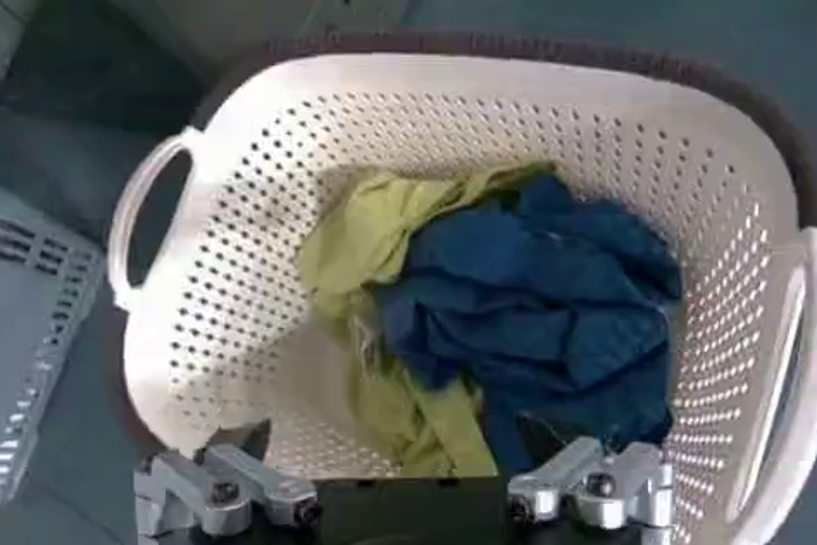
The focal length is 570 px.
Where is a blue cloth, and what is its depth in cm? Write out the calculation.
Pixel: (538, 283)
Edge pixels: (393, 351), (680, 292)
Size in pixels = sqrt((680 - 393)^2 + (351 - 292)^2) = 293 px
Physical size ≈ 22.7 cm
Distance = focal length * physical size / size in pixels = 570 * 22.7 / 293 = 44.2 cm
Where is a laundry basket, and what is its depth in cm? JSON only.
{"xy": [661, 137], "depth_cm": 34.5}
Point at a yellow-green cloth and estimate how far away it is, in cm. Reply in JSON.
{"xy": [424, 426], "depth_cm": 48.2}
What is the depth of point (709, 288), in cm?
38.5
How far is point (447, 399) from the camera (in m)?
0.471
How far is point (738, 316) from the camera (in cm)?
32.6
